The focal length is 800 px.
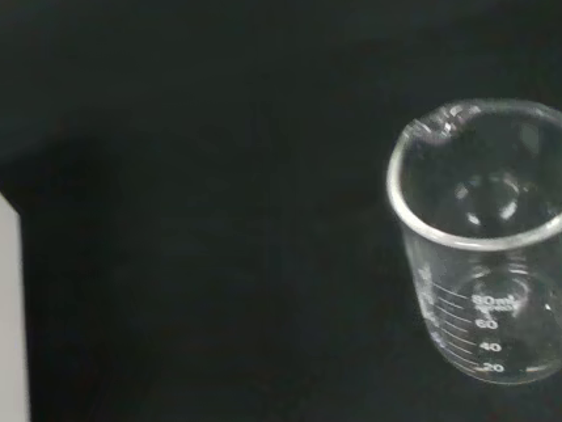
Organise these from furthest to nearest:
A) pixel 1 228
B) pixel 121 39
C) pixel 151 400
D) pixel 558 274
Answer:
pixel 121 39 → pixel 1 228 → pixel 151 400 → pixel 558 274

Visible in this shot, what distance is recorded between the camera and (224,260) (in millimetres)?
319

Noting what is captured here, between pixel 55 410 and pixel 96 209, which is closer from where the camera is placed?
pixel 55 410

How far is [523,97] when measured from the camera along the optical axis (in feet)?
1.101

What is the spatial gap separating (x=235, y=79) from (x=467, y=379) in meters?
0.195

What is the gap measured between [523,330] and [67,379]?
0.166 metres

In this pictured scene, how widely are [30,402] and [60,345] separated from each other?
25 millimetres

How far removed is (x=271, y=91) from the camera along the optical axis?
0.379 meters

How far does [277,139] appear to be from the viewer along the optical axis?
1.170 ft

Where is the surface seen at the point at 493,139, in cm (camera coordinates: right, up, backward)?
(6.4, 2.2, -24.5)

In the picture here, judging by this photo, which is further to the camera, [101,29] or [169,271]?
[101,29]

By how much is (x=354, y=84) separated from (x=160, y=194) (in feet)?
0.335

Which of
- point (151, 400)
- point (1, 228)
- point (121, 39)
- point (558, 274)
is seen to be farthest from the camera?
point (121, 39)

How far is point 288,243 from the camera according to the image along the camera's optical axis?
317mm

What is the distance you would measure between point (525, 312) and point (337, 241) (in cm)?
9.6

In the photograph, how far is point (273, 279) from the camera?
307 millimetres

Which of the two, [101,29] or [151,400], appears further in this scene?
[101,29]

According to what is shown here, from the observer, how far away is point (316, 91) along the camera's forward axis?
37.1cm

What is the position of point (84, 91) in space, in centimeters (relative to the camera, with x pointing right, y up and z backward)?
(-10.4, 6.4, -41.8)

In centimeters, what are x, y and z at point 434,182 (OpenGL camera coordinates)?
(4.7, 0.9, -24.8)

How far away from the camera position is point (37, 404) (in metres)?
0.297

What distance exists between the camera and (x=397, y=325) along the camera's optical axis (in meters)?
0.281
